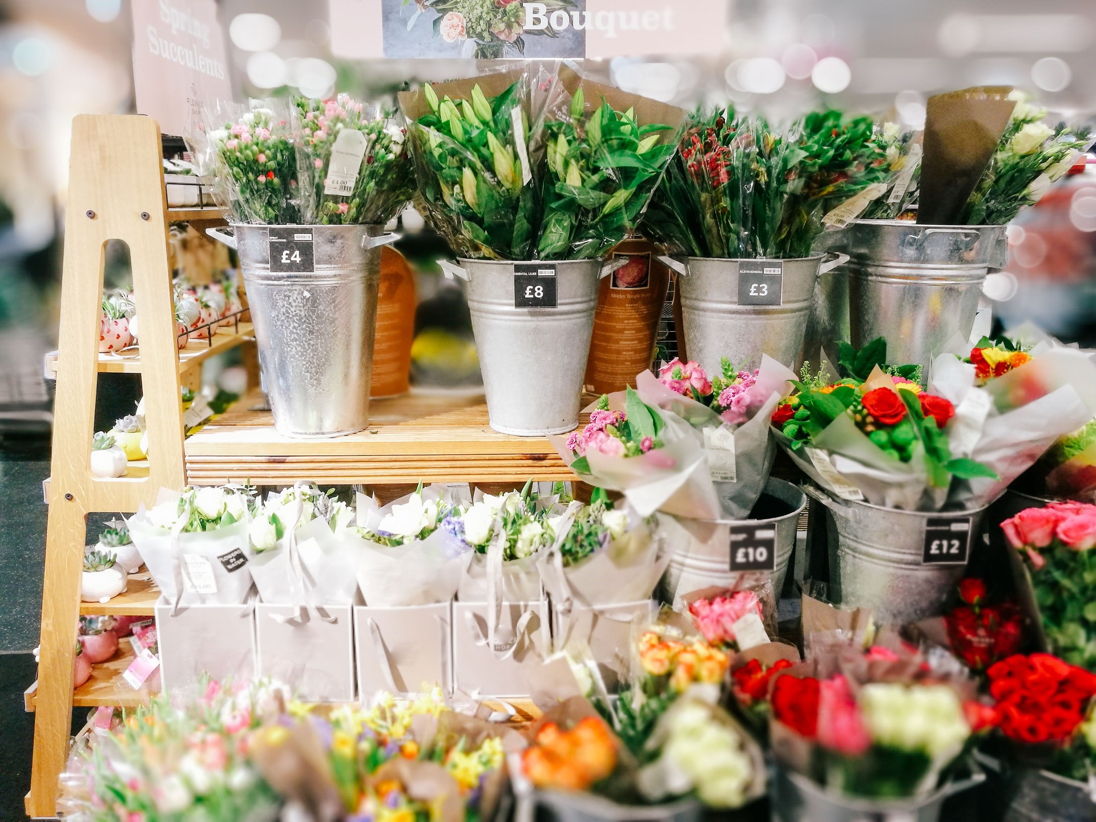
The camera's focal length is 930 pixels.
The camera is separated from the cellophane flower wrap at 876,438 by 119.9 centimeters.
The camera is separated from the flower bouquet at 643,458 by 119.9 centimeters.
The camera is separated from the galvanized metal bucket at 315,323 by 140.4 centimeters.
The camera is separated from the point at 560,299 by 140.0 centimeters.
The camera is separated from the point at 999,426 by 120.5 centimeters.
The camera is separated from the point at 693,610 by 126.6 centimeters.
